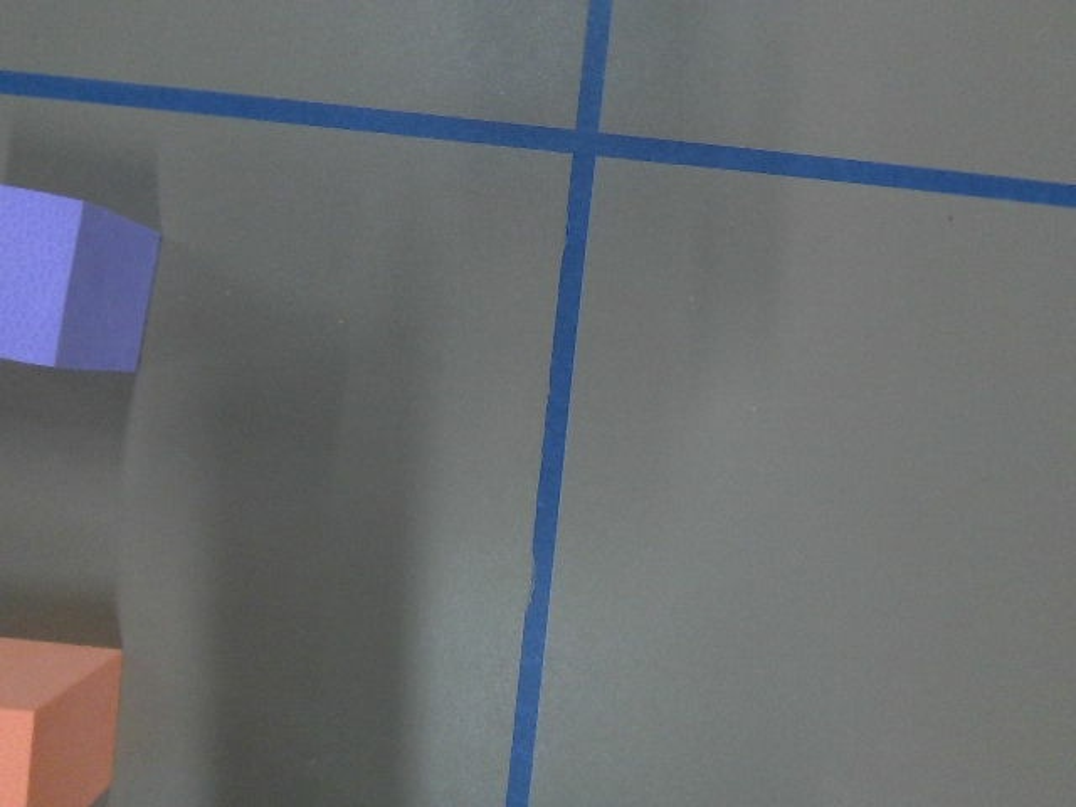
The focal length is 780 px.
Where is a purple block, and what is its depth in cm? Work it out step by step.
Pixel: (76, 261)
Edge pixels: (55, 365), (82, 203)
Span in pixels = √((82 - 55)² + (365 - 203)²) = 164 px
Physical span ≈ 5.9 cm
Depth = focal length · physical span / span in pixels = 780 · 5.9 / 164 = 28.1 cm
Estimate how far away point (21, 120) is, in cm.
33.3
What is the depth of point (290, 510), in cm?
34.0
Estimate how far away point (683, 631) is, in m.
0.35
